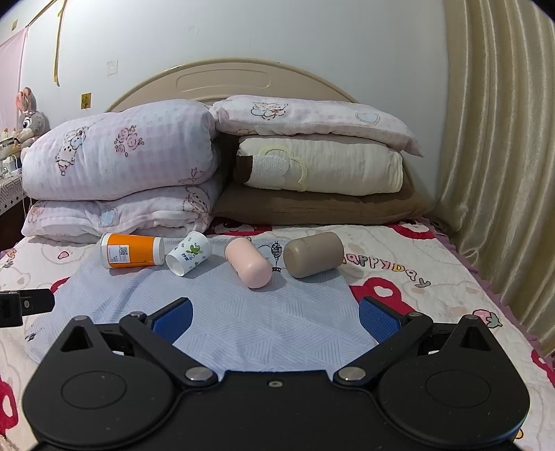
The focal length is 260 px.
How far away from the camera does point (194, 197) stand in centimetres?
63.6

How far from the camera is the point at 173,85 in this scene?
90.0 centimetres

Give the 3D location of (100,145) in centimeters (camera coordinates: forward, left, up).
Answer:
(50.3, 44.4, 24.3)

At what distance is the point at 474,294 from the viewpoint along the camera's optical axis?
481mm

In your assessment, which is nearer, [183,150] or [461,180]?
[183,150]

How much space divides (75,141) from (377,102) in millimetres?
1201

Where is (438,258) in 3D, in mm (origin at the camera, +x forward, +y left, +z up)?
(613, -447, -48)

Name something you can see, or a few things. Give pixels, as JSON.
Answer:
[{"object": "curtain", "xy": [500, 167]}]

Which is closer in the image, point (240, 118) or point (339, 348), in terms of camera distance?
point (339, 348)

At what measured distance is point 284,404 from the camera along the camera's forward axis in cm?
4.7

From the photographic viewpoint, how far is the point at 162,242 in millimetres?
520

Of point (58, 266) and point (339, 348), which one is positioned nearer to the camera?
point (339, 348)

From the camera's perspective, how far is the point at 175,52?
87.6 centimetres

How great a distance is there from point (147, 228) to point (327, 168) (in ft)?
1.659

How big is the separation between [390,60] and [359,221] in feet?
2.816

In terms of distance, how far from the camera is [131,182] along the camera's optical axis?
1.827 ft

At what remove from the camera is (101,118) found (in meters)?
0.576

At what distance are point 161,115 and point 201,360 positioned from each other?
0.545 meters
